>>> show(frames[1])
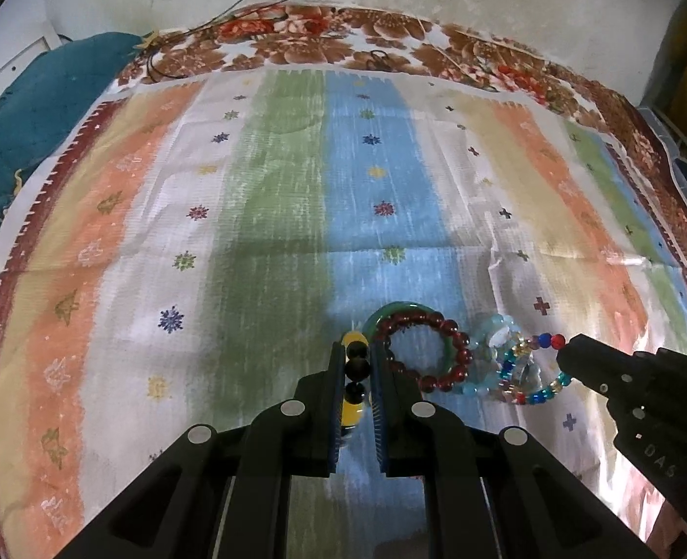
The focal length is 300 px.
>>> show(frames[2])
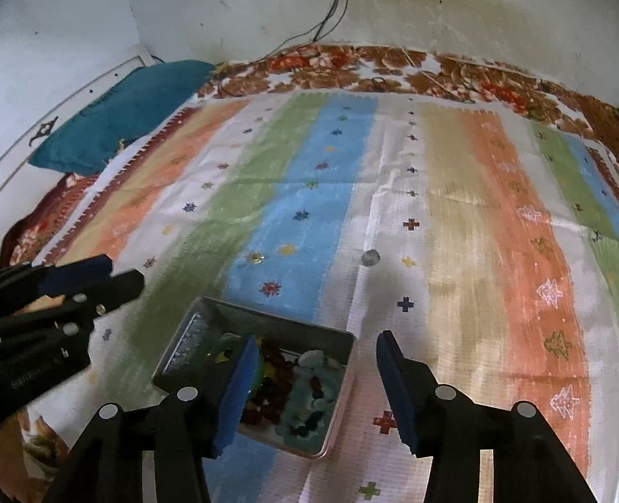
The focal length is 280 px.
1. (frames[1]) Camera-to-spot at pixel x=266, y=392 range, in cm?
19.6 centimetres
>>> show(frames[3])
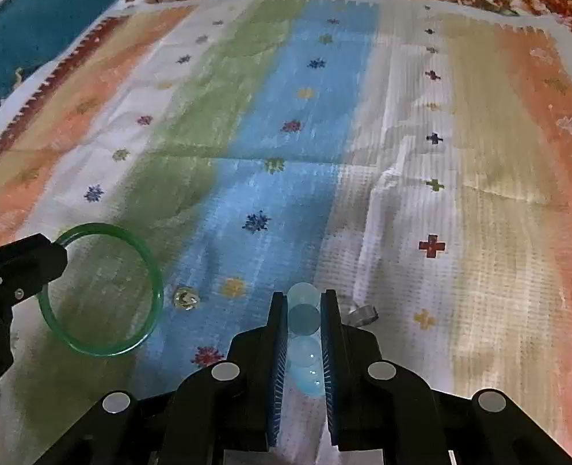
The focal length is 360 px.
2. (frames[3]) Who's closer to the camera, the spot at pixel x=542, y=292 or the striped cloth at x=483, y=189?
The spot at pixel x=542, y=292
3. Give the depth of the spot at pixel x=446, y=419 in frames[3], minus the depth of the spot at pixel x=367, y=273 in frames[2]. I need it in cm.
-22.9 centimetres
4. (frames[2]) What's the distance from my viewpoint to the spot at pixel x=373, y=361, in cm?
23.3 centimetres
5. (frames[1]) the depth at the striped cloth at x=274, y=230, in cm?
26.7 centimetres
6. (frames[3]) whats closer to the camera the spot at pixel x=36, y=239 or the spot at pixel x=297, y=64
The spot at pixel x=36, y=239
